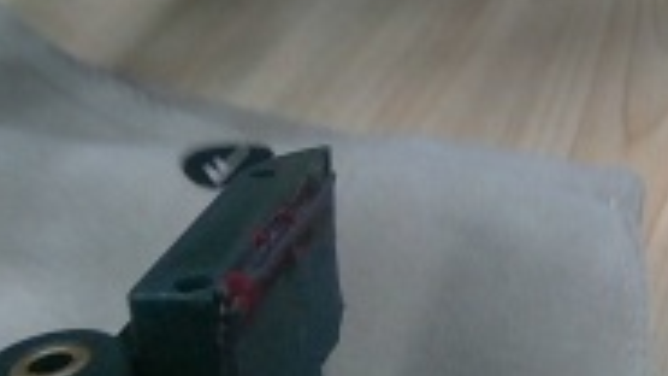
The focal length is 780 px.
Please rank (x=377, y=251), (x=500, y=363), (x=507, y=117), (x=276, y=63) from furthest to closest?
(x=276, y=63)
(x=507, y=117)
(x=377, y=251)
(x=500, y=363)

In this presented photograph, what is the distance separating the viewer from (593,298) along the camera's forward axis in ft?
0.435

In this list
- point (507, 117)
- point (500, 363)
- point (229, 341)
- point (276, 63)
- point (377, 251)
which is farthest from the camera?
point (276, 63)

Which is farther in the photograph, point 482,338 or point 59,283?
point 59,283

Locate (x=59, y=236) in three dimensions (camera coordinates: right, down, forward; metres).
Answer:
(-0.052, 0.009, 0.166)

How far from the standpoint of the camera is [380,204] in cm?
16.2

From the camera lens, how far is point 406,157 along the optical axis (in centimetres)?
17.3

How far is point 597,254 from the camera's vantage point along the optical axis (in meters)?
0.141

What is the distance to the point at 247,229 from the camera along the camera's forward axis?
3.16 inches

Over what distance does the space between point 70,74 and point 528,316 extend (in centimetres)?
13.4

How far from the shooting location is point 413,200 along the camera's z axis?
0.160 meters

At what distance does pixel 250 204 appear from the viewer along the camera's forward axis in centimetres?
8.7

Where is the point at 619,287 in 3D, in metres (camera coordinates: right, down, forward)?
(0.052, 0.018, 0.137)

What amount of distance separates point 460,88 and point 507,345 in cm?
8.0

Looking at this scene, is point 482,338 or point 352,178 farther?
point 352,178

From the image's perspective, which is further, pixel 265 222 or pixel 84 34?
pixel 84 34

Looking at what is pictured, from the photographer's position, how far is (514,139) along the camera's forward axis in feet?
0.579

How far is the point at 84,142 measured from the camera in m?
0.187

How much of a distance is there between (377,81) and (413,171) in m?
0.039

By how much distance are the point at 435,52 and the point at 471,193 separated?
0.054 metres

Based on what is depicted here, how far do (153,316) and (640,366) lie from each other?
3.67 inches

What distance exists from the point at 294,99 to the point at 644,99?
3.36 inches

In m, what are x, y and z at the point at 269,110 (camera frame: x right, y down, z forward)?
(-0.015, -0.019, 0.197)
